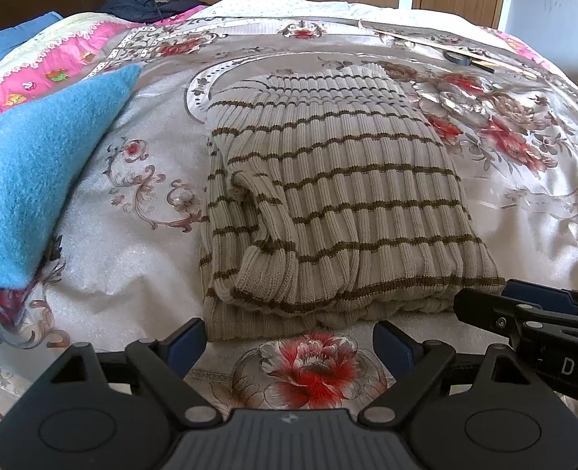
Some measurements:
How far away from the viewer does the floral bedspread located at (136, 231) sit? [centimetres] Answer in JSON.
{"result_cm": 20.5}

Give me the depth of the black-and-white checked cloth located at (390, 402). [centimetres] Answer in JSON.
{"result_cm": null}

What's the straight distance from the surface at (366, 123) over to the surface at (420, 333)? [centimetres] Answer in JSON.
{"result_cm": 14.3}

